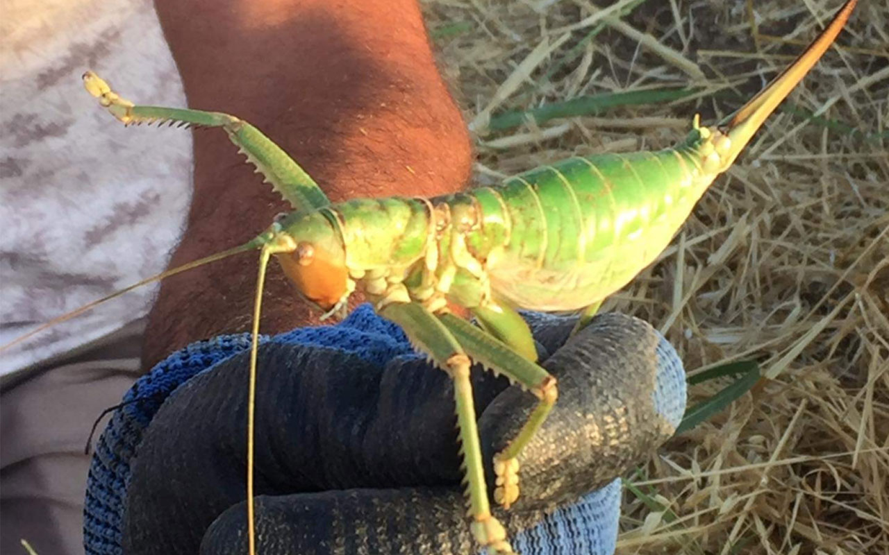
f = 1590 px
Distance of the blue knitted glove from the lens in cm? Answer: 27.7 centimetres from the camera.
